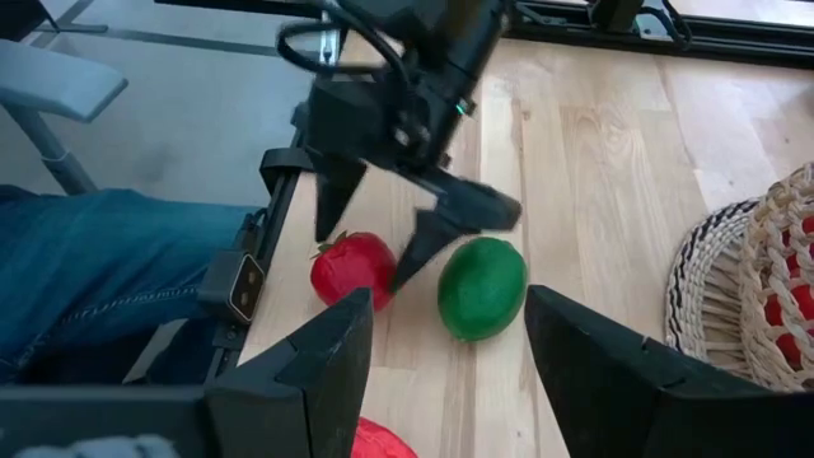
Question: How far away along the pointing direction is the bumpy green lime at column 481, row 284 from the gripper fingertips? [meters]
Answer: 0.176

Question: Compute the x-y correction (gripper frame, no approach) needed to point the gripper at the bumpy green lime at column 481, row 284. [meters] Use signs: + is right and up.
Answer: (0.043, -0.088)

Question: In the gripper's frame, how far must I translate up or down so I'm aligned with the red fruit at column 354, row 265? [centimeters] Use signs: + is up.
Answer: -7.3

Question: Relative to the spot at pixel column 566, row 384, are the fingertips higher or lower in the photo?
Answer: Higher.

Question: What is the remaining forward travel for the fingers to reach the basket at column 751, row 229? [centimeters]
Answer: 18.6

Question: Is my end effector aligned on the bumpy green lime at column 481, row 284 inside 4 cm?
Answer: Nope.

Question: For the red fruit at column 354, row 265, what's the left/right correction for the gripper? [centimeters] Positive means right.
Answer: -5.1

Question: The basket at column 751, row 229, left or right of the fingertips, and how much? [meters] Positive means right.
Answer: 0.241

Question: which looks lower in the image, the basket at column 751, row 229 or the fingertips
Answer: The fingertips.

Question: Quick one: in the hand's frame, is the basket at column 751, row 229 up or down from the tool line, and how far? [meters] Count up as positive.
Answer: -0.049

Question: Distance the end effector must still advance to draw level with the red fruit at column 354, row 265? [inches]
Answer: 6.9

